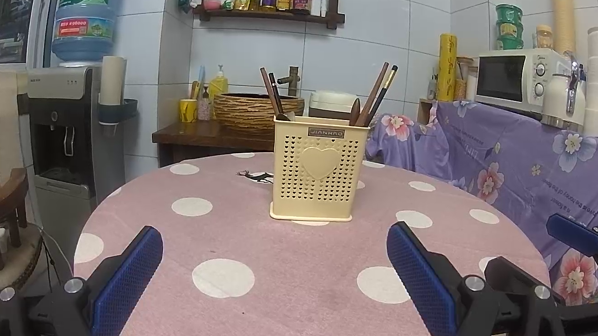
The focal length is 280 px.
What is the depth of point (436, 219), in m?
0.436
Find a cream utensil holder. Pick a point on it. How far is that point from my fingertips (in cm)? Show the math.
Where the fingertips would meet: pixel (274, 219), depth ≈ 13.1 cm
Cream utensil holder: pixel (318, 158), depth ≈ 40.4 cm
Forward = object depth - fingertip depth = 40.4 - 13.1 = 27.3 cm
Right of the fingertips ≈ 6.3 cm
Down from the fingertips ≈ -1.7 cm
Total distance = √(forward² + right² + down²) = √(27.3² + 6.3² + (-1.7)²) = 28.1 cm
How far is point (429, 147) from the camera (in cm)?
101.1
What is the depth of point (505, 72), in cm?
83.4
